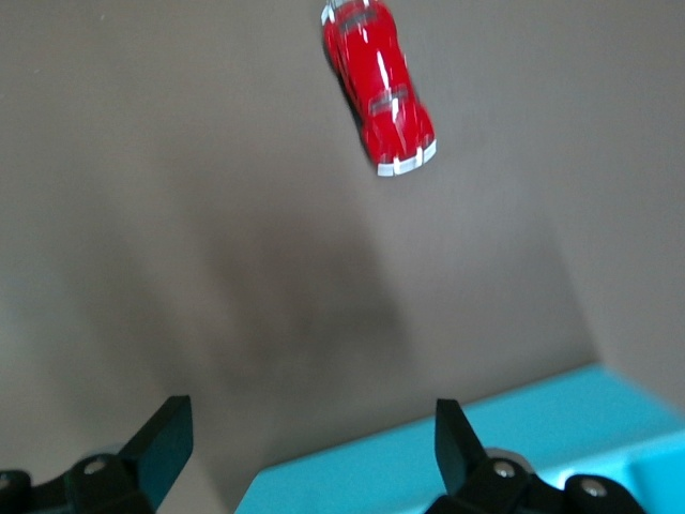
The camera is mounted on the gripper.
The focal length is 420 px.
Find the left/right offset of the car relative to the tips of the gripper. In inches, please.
Something like 1.0 inches right.
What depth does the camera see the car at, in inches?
About 10.3 inches from the camera.
